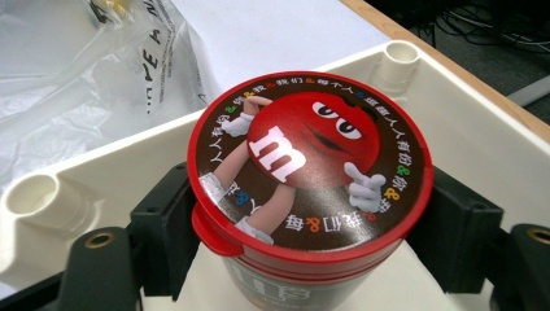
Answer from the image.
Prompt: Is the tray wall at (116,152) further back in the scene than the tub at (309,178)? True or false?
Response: True

